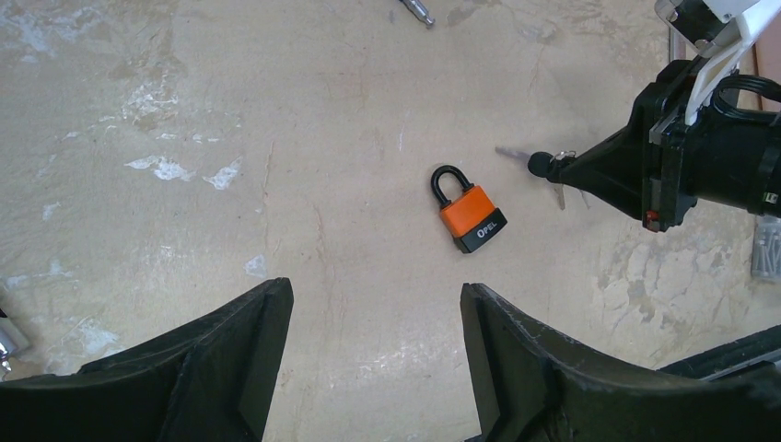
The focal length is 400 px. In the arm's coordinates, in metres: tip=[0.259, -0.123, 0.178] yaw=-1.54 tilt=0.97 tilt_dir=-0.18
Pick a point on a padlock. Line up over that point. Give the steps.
Padlock: at (472, 218)
Going straight down, the gripper lands at: (321, 274)
Gap right in the picture ~ 0.119 m
Gap up in the picture ~ 0.045 m
Picture right, in the arm's axes = (cos(yaw), sin(yaw)) = (cos(-1.54), sin(-1.54)) = (0.031, -1.000)
Picture up, in the arm's axes = (-sin(yaw), cos(yaw)) = (1.000, 0.031)
Move = gap right * picture right + gap up * picture up = 0.119 * (0.031, -1.000) + 0.045 * (1.000, 0.031) = (0.049, -0.118) m
Target = tip + move = (0.259, -0.123) + (0.049, -0.118) = (0.308, -0.241) m
Distance to move = sqrt(0.049**2 + (-0.118)**2) = 0.128 m
Lined up already (within 0.02 m)? 0.128 >= 0.02, so no
